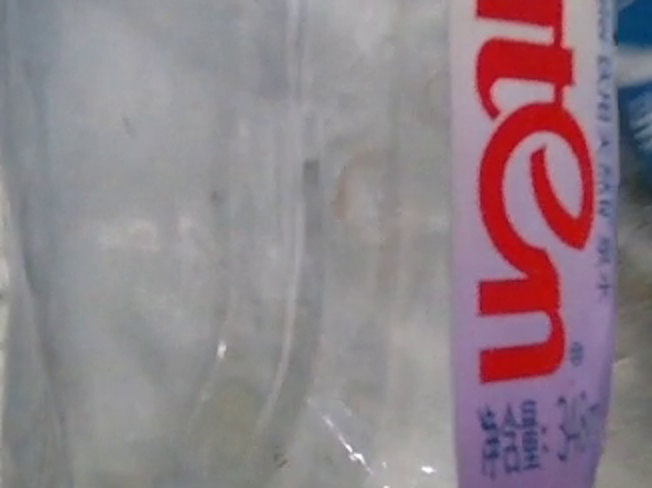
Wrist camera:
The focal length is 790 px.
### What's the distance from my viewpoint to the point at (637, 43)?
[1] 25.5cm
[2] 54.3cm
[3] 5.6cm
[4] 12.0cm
[4]

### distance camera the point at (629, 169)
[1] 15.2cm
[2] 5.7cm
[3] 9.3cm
[1]

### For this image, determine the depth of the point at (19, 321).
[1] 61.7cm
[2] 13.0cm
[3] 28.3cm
[2]

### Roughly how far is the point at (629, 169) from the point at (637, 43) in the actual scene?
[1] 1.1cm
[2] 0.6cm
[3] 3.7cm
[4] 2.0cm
[3]

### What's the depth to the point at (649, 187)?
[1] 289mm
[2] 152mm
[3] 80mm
[2]

